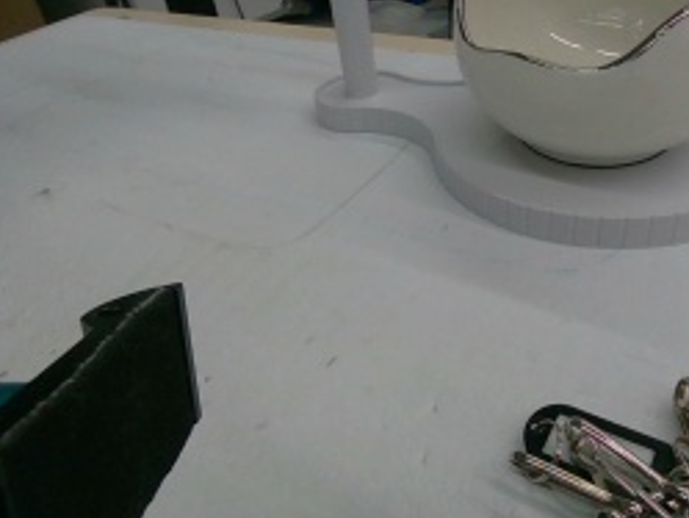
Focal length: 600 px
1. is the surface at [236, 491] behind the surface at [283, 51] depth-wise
nope
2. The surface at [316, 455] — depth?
18.6 cm
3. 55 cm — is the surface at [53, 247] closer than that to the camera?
yep
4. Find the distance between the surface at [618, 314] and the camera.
20.9 cm
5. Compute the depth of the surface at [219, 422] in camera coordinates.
20.3 cm
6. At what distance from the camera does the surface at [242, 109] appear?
40.5 cm
